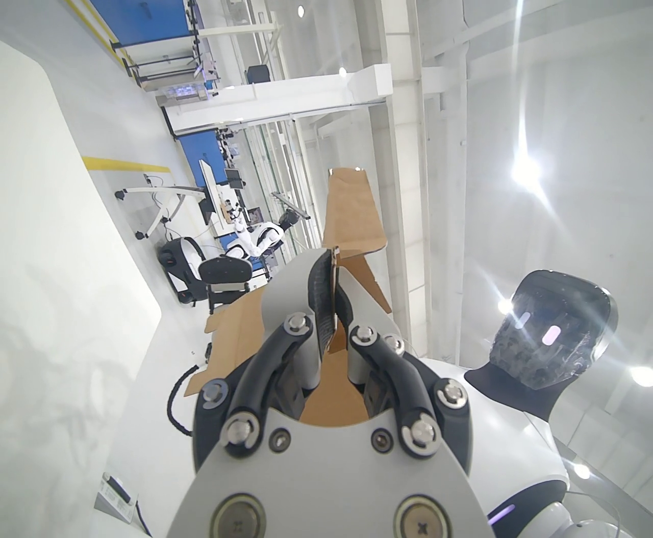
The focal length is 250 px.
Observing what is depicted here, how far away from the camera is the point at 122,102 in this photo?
2.93 meters

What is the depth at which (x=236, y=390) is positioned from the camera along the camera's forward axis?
7.0 cm

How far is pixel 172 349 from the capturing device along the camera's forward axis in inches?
85.91

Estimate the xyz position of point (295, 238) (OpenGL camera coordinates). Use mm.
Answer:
(-1012, 835, -6572)

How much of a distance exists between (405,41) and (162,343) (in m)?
4.62

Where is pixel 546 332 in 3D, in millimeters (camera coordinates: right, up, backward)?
(366, -110, -401)

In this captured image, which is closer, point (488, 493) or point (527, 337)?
point (488, 493)

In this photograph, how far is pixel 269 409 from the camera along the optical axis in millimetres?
66

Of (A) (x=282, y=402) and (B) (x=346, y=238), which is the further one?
(B) (x=346, y=238)

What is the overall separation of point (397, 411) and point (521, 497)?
39.3 centimetres

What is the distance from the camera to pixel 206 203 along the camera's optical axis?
245.8cm

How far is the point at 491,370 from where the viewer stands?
451 millimetres

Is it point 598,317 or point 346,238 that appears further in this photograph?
point 598,317

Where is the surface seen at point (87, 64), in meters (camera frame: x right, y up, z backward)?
(-2.516, 2.093, -2.198)

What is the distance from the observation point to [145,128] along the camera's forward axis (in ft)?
11.82

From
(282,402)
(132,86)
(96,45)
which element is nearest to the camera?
(282,402)

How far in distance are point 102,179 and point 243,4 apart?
5095 millimetres

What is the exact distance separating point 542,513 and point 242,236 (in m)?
2.75

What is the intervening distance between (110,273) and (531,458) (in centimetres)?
78.4

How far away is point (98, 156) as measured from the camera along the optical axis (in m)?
1.99

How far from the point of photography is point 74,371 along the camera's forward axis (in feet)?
1.02

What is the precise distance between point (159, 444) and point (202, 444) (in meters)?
2.05

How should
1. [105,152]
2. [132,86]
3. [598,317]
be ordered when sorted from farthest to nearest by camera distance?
[132,86] > [105,152] > [598,317]
